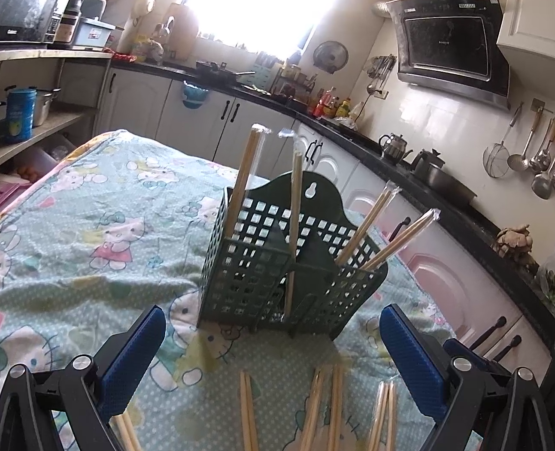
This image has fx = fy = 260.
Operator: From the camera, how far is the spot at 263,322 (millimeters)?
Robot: The camera is 266 mm from the spot at 263,322.
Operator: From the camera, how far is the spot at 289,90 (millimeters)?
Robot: The camera is 1888 mm from the spot at 289,90.
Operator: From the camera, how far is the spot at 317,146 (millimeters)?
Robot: The camera is 1282 mm from the spot at 317,146.
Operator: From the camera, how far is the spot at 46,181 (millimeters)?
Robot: The camera is 299 mm from the spot at 46,181.
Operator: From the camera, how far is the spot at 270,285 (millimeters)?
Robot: The camera is 238 mm from the spot at 270,285.
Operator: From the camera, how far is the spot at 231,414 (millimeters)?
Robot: The camera is 175 mm from the spot at 231,414.
